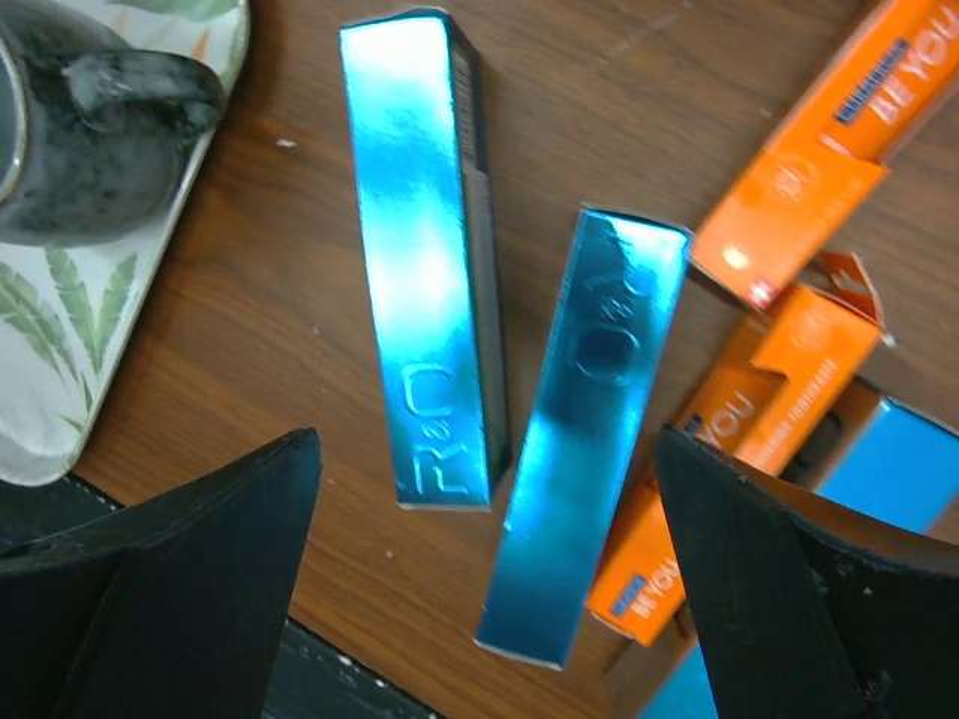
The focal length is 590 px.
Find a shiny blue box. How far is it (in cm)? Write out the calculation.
Pixel: (627, 261)
Edges: (529, 425), (631, 451)
Apparent size = sqrt((631 - 529)^2 + (451 - 425)^2) = 105 px
Actual size ≈ 3.9 cm
Depth = focal length * actual size / apparent size = 590 * 3.9 / 105 = 21.9 cm
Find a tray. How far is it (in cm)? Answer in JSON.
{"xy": [71, 303], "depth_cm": 30.8}
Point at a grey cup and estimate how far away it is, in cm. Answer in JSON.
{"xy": [101, 116], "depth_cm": 21.0}
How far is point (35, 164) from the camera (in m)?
0.201
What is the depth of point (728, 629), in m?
0.102
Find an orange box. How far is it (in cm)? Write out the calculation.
Pixel: (890, 75)
Edges: (794, 106), (882, 176)
Apparent size = sqrt((882 - 794)^2 + (176 - 106)^2) = 112 px
Actual size ≈ 3.9 cm
Depth = focal length * actual size / apparent size = 590 * 3.9 / 112 = 20.5 cm
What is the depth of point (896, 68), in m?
0.197
